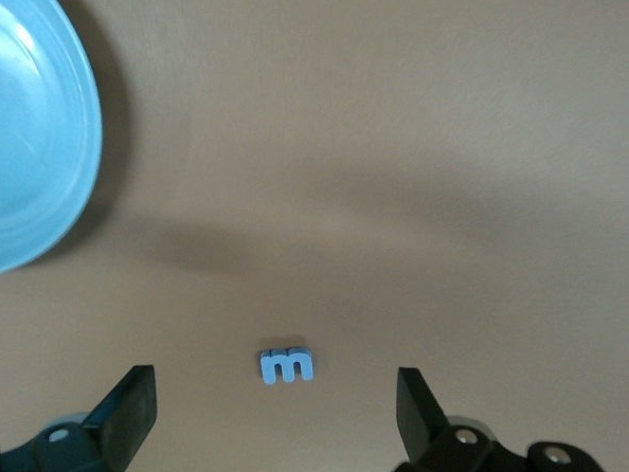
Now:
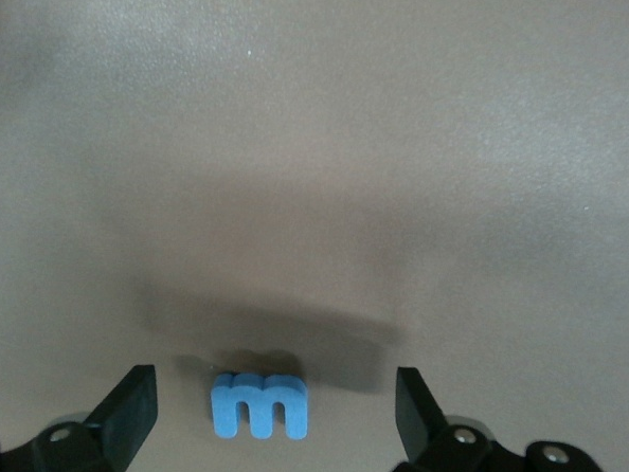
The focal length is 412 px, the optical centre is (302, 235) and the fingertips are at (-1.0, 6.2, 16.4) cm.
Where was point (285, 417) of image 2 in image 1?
[300, 369]
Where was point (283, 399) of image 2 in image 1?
[299, 359]
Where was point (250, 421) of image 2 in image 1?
[282, 374]
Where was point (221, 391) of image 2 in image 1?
[266, 359]
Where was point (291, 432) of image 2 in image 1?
[305, 376]
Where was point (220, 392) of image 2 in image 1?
[265, 360]
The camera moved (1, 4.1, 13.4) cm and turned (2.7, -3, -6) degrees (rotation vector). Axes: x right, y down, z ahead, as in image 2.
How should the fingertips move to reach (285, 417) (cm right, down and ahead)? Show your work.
Same point in image 1: (300, 369)
Lens distortion: small, but there's too little parallax to triangulate reliably
Depth ≈ 15.7 cm
Right of the camera = (x − centre x) × depth ÷ focal length = (285 − 302) × 15.7 ÷ 412 = -0.6 cm
Down from the camera = (y − centre y) × depth ÷ focal length = (417 − 235) × 15.7 ÷ 412 = 6.9 cm
Offset = (right, down, depth) − fingertips = (-0.6, 6.9, 15.7) − (-1.0, 6.2, 16.4) = (0.4, 0.7, -0.7) cm
Would closing now pinch that exact spot? yes
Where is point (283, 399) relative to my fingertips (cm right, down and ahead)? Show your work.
Same point in image 1: (299, 359)
Lens distortion: small
Without the rotation = (299, 359) rotated by (-2.7, 3, 6) degrees = (306, 381)
Disparity in x = 306 − 283 = 23 px
Pixels from centre = 306 − 302 = 4 px
Depth = (focal length × move right − pixels from centre × move ahead) ÷ disparity = (412 × 1 − 4 × 13.4) ÷ 23 = (412 − 53.6) ÷ 23 = 358.4 ÷ 23 = 15.6 cm
Right of the camera = (x − centre x) × depth ÷ focal length = (283 − 302) × 15.6 ÷ 412 = -0.7 cm
Down from the camera = (y − centre y) × depth ÷ focal length = (399 − 235) × 15.6 ÷ 412 = 6.2 cm
Offset = (right, down, depth) − fingertips = (-0.7, 6.2, 15.6) − (-1.0, 6.2, 16.4) = (0.3, 0.0, -0.8) cm
Would closing now pinch that exact spot? yes
